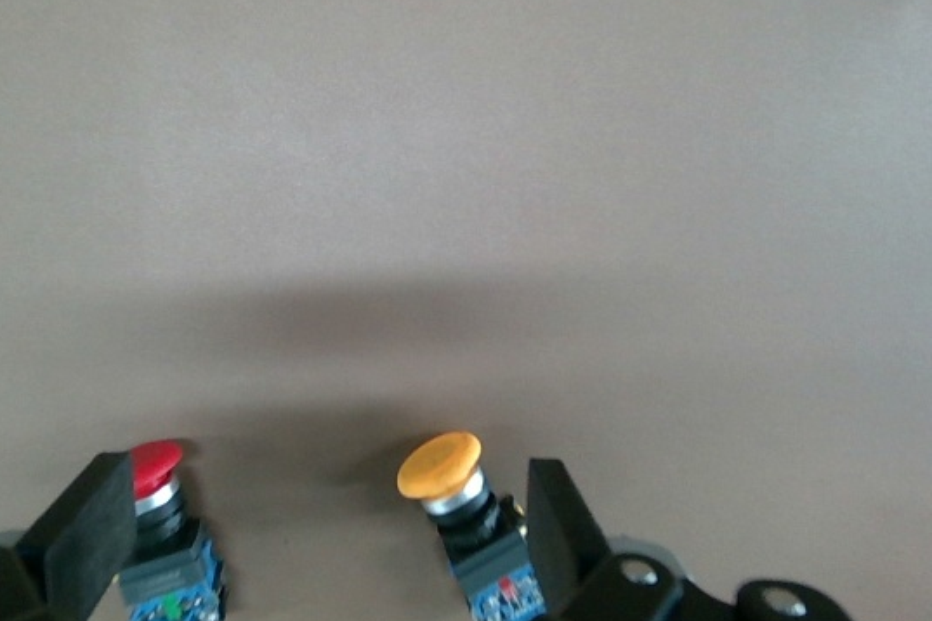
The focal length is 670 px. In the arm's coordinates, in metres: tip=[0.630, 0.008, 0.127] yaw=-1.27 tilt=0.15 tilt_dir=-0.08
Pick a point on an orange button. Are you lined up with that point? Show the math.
Orange button: at (457, 505)
Where the gripper would land: (337, 372)
Offset right in the picture ≈ 0.048 m
Offset up in the picture ≈ -0.050 m
Picture right, in the arm's axes = (cos(yaw), sin(yaw)) = (cos(-1.27), sin(-1.27)) = (0.296, -0.955)
Picture up, in the arm's axes = (-sin(yaw), cos(yaw)) = (0.955, 0.296)
Move = offset right * picture right + offset up * picture up = 0.048 * (0.296, -0.955) + (-0.050) * (0.955, 0.296) = (-0.034, -0.061) m
New position = tip + move = (0.630, 0.008) + (-0.034, -0.061) = (0.596, -0.053) m
Distance to move = sqrt((-0.034)^2 + (-0.061)^2) = 0.070 m
Lined up (within 0.02 m)? 0.070 >= 0.02, so no
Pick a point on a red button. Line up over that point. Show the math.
Red button: at (160, 531)
Where the gripper would land: (337, 372)
Offset right in the picture ≈ -0.071 m
Offset up in the picture ≈ -0.057 m
Picture right, in the arm's axes = (cos(yaw), sin(yaw)) = (cos(-1.27), sin(-1.27)) = (0.296, -0.955)
Picture up, in the arm's axes = (-sin(yaw), cos(yaw)) = (0.955, 0.296)
Move = offset right * picture right + offset up * picture up = -0.071 * (0.296, -0.955) + (-0.057) * (0.955, 0.296) = (-0.075, 0.051) m
New position = tip + move = (0.630, 0.008) + (-0.075, 0.051) = (0.555, 0.059) m
Distance to move = sqrt((-0.075)^2 + 0.051^2) = 0.091 m
Lined up to begin with (within 0.02 m)? 0.091 >= 0.02, so no
